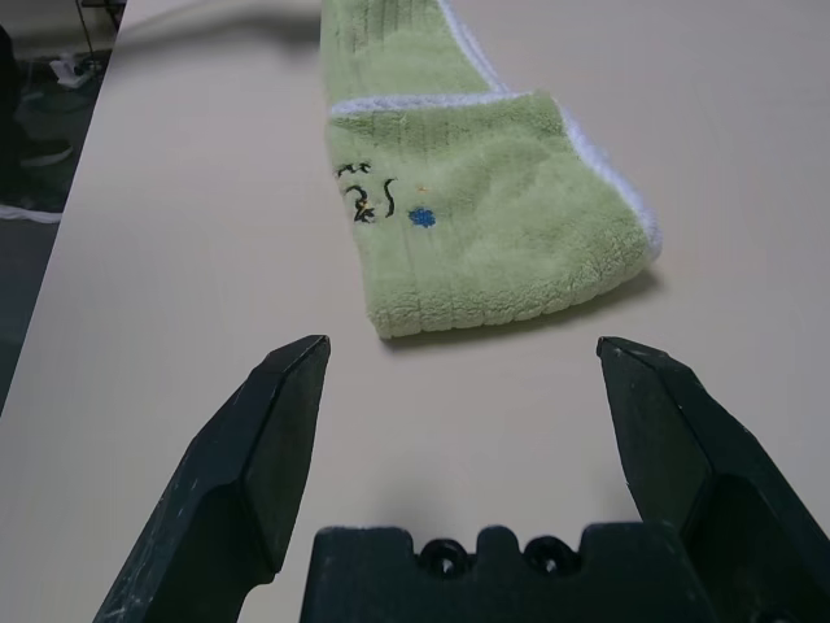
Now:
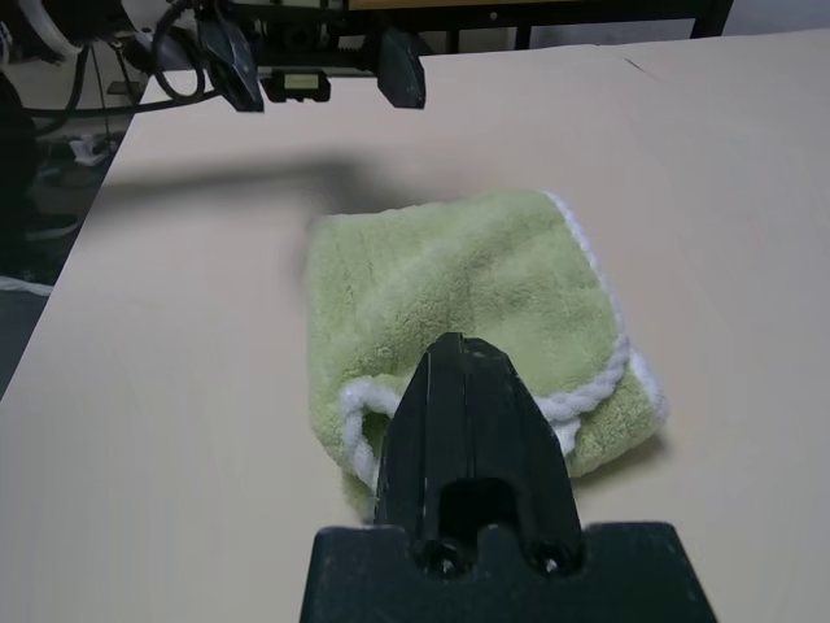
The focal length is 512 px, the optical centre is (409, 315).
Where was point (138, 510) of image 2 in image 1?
[181, 373]
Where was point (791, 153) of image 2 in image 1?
[806, 35]
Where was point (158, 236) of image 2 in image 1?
[166, 138]
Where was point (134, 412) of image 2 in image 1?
[166, 293]
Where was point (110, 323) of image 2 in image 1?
[132, 218]
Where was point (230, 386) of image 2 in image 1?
[252, 268]
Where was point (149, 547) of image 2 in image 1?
[196, 400]
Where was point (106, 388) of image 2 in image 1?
[137, 274]
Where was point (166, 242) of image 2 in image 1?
[175, 142]
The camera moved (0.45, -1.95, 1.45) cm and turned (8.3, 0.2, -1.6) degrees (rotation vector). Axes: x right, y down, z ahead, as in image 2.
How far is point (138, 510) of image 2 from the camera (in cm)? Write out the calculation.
Same point in image 1: (181, 373)
Lens distortion: small
Corrected for the turn = (181, 373) rotated by (-8.3, -0.2, 1.6) degrees = (170, 443)
Disparity in y = 443 - 510 = -67 px
Pixels from centre = 443 - 315 = 128 px
Depth = (focal length * move down - pixels from centre * move ahead) / disparity = (512 * (-1.95) - 128 * 1.45) / (-67) = (-998.4 - 185.6) / (-67) = -1184 / (-67) = 17.7 cm
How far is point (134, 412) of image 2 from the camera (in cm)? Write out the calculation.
Same point in image 1: (166, 293)
Lens distortion: small
Corrected for the turn = (166, 293) rotated by (-8.3, -0.2, 1.6) degrees = (163, 361)
Disparity in y = 361 - 412 = -51 px
Pixels from centre = 361 - 315 = 46 px
Depth = (focal length * move down - pixels from centre * move ahead) / disparity = (512 * (-1.95) - 46 * 1.45) / (-51) = (-998.4 - 66.7) / (-51) = -1065.1 / (-51) = 20.9 cm
